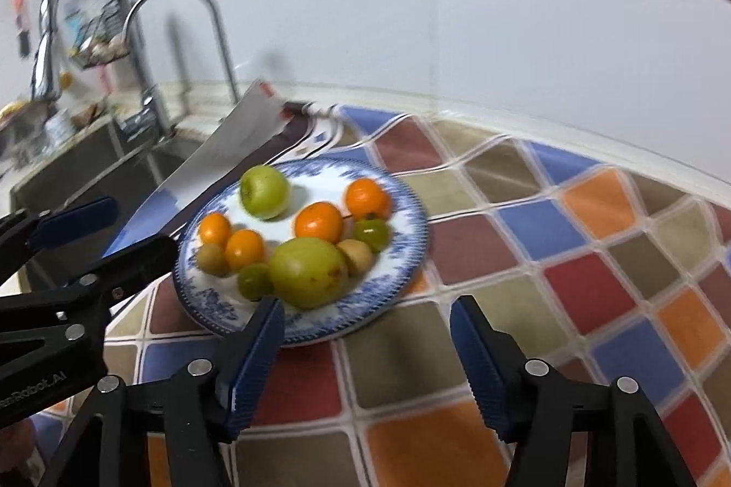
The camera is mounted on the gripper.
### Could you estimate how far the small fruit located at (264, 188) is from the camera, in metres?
It's 0.280 m away.

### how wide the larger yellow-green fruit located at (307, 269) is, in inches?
2.0 in wide.

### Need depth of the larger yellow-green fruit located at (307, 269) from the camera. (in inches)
Depth: 8.0 in.

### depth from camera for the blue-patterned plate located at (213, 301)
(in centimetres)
Maybe 22.3 cm.

